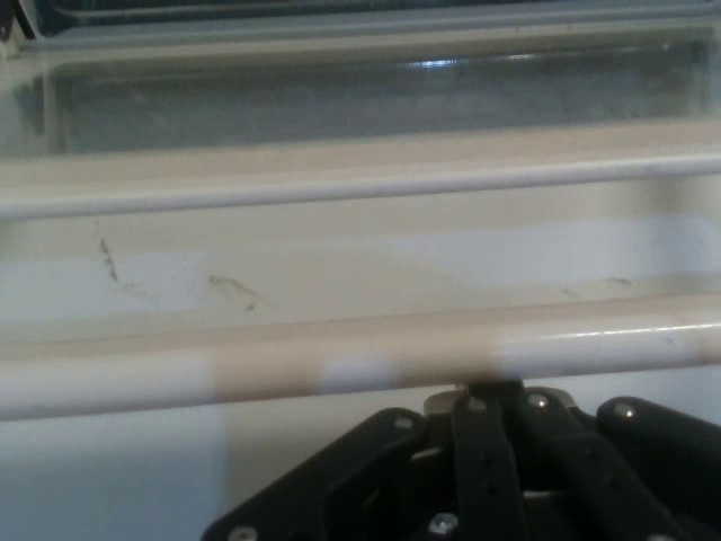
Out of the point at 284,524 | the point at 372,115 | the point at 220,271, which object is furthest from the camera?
the point at 372,115

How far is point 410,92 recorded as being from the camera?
39.4cm

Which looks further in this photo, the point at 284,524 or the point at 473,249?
the point at 473,249

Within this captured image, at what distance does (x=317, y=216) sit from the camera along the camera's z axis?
35.5 centimetres

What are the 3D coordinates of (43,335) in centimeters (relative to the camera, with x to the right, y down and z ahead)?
(-14.5, 3.0, 31.5)

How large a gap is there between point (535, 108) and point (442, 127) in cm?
5.7

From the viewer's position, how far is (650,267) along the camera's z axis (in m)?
0.336

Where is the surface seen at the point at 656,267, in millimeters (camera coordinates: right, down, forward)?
(144, -1, 336)

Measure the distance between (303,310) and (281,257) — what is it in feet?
0.111

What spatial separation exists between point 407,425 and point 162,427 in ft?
0.605

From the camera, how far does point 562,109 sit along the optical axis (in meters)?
0.398

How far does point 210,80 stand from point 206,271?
112 mm

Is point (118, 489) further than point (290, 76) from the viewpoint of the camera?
No

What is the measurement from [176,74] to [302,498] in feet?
1.017

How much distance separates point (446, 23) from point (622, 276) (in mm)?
157

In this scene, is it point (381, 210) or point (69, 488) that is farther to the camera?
point (381, 210)

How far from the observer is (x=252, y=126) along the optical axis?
389 millimetres

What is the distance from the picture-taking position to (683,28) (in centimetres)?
37.3

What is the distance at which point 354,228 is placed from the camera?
0.351m

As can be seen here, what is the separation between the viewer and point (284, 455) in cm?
28.0

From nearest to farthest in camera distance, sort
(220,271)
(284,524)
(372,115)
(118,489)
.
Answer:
(284,524) < (118,489) < (220,271) < (372,115)

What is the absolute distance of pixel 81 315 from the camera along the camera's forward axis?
1.053 feet

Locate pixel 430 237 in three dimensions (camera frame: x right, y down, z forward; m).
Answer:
(0.036, -0.017, 0.347)
